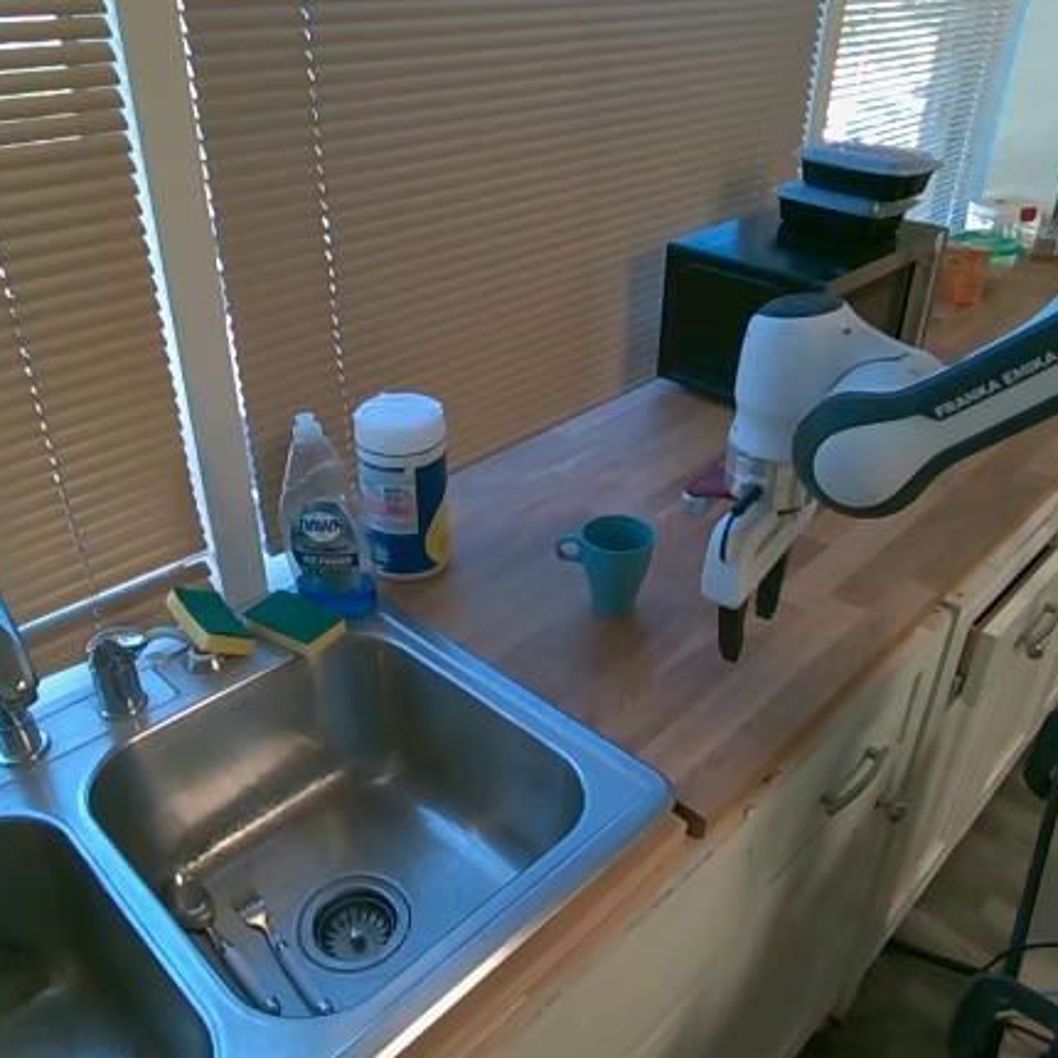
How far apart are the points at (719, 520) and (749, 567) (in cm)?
5.1
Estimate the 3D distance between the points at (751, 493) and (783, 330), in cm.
14.6
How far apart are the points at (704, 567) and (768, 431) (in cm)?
12.9
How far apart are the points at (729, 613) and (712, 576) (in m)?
0.076
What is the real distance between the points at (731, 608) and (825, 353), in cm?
25.4
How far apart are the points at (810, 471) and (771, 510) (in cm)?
13.3
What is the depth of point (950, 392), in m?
0.684
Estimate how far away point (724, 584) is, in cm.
86.6
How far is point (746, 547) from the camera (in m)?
0.851
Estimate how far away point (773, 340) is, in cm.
80.8
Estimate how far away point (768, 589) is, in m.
1.010
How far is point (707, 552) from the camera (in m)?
0.867
